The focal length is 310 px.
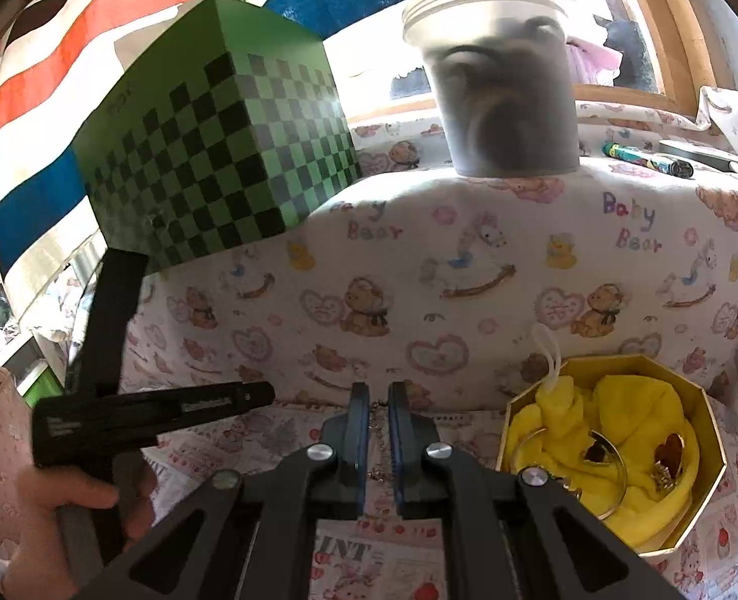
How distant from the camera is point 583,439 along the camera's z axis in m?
0.126

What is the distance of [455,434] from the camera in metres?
0.177

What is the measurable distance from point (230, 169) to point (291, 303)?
8.9cm

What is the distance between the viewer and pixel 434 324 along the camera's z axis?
0.543ft

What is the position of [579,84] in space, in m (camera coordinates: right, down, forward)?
(0.197, -0.209, 0.188)

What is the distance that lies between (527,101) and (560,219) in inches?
2.35

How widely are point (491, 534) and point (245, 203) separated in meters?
0.151

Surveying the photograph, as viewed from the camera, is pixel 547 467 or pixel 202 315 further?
pixel 202 315

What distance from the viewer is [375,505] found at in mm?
147

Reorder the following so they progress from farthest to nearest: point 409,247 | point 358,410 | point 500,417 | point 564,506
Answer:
point 500,417 → point 409,247 → point 358,410 → point 564,506

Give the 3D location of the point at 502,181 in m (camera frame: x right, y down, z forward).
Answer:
(0.059, -0.053, 0.122)

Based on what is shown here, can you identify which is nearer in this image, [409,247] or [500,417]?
[409,247]

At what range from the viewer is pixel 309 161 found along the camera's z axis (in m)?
0.158

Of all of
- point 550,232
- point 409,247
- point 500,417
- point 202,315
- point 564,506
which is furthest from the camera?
point 202,315

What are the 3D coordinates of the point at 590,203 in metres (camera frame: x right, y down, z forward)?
(0.097, -0.044, 0.106)

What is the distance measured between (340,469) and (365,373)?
5.08 inches

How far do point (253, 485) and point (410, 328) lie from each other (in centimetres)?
12.3

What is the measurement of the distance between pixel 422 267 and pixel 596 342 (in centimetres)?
11.1

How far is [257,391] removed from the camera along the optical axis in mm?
154

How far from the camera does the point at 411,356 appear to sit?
0.181 meters

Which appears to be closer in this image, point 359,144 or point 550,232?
point 550,232

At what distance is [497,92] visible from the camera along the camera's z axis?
0.370 feet

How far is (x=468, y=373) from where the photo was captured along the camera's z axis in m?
0.176
